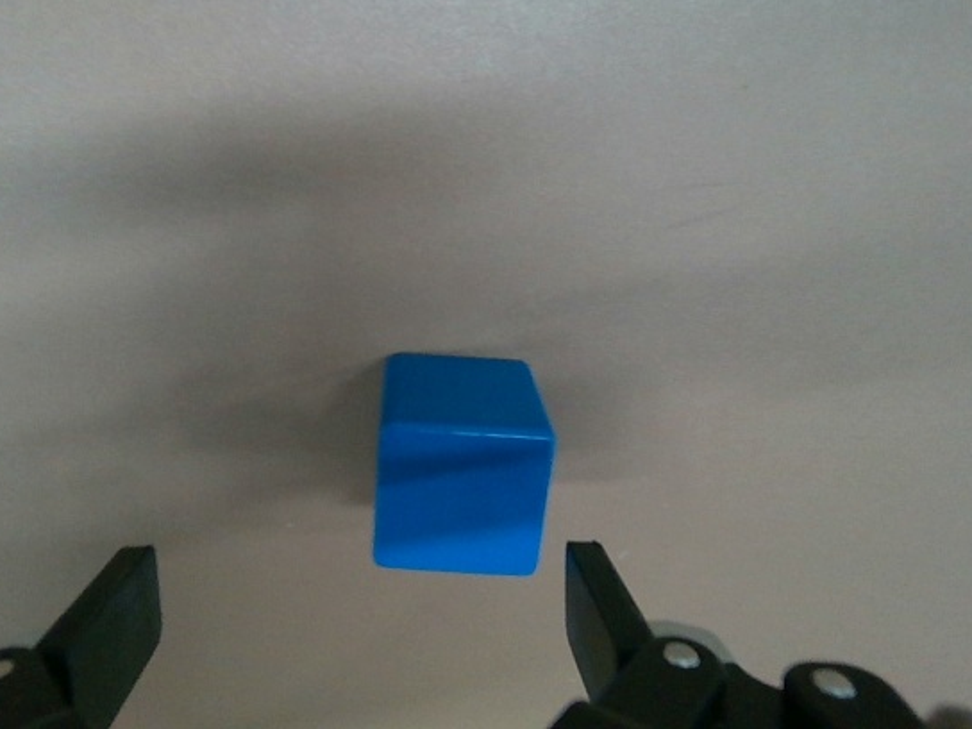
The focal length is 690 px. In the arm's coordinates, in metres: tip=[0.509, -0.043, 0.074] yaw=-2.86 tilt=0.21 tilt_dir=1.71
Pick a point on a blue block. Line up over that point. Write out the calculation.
Blue block: at (465, 426)
Going straight down, the gripper lands at: (372, 474)
Gap right in the picture ≈ 0.026 m
Gap up in the picture ≈ 0.014 m
Picture right, in the arm's axes = (cos(yaw), sin(yaw)) = (cos(-2.86), sin(-2.86)) = (-0.961, -0.278)
Picture up, in the arm's axes = (-sin(yaw), cos(yaw)) = (0.278, -0.961)
Move = gap right * picture right + gap up * picture up = 0.026 * (-0.961, -0.278) + 0.014 * (0.278, -0.961) = (-0.021, -0.021) m
Goal = tip + move = (0.509, -0.043) + (-0.021, -0.021) = (0.488, -0.064) m
Distance to move = sqrt((-0.021)^2 + (-0.021)^2) = 0.030 m
Lined up before the move (within 0.02 m)? 0.030 >= 0.02, so no
